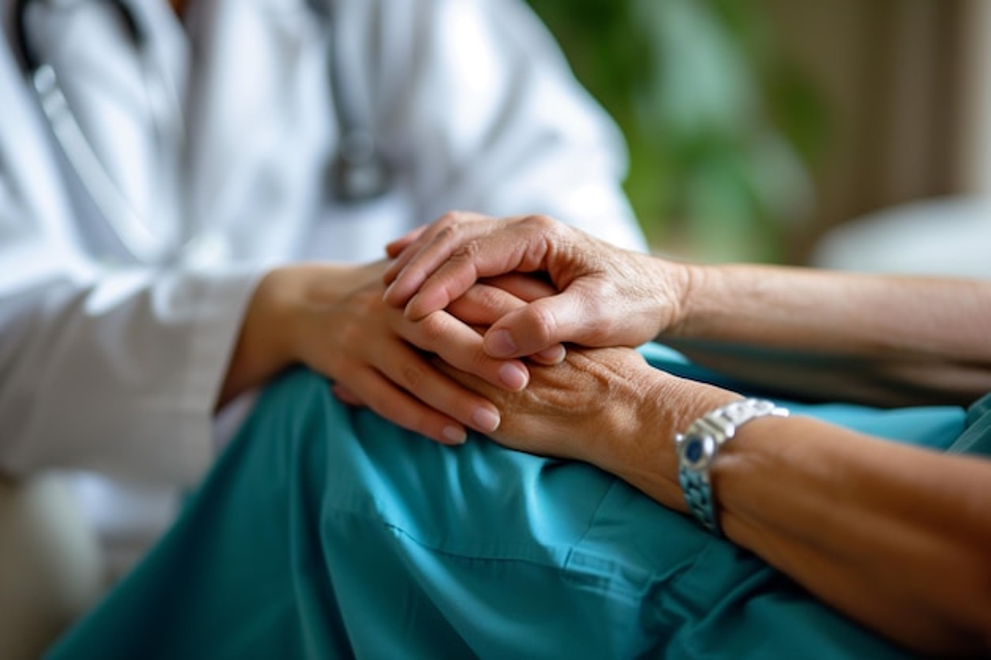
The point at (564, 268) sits 84.1 centimeters from the camera.
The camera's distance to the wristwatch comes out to 71.7 centimeters.
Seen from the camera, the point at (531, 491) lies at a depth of 76.7 centimeters.
